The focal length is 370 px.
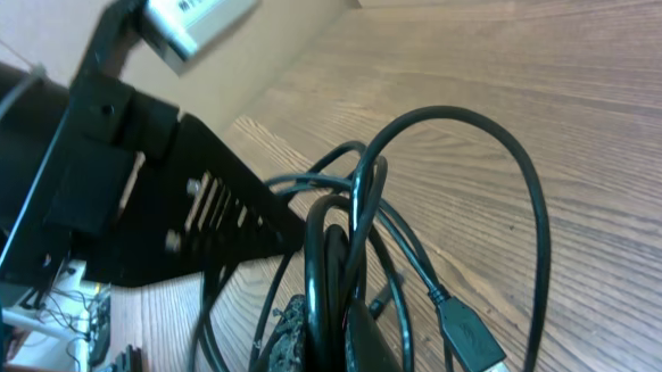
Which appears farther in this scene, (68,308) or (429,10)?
(68,308)

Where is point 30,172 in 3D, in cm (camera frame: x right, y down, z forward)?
(-9.6, -0.4, 11.9)

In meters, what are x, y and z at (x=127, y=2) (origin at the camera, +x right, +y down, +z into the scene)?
(-0.073, -0.066, 0.132)

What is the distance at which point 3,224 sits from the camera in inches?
4.83

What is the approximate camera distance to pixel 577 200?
0.304m

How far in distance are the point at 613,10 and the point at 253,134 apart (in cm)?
62.2

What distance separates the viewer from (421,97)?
1.702 ft

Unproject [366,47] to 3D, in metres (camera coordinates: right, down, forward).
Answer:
(0.072, -0.277, 0.728)

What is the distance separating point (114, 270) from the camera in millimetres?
130

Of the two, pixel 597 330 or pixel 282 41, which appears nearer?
pixel 597 330

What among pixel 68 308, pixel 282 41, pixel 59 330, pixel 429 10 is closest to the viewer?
pixel 429 10

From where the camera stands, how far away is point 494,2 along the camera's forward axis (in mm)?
564

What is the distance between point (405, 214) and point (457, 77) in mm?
223

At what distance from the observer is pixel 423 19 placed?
66.1cm

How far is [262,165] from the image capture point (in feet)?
2.196

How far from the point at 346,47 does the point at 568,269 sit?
64.1 cm

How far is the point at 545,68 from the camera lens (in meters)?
0.415

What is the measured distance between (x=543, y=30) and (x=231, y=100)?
0.674 meters

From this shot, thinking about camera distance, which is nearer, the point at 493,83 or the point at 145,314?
the point at 493,83

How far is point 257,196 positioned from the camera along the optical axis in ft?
0.525

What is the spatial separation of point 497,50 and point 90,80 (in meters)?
0.501

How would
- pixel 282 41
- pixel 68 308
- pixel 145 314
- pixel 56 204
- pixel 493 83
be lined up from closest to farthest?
pixel 56 204 → pixel 493 83 → pixel 145 314 → pixel 282 41 → pixel 68 308

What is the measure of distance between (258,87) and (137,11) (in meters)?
0.808
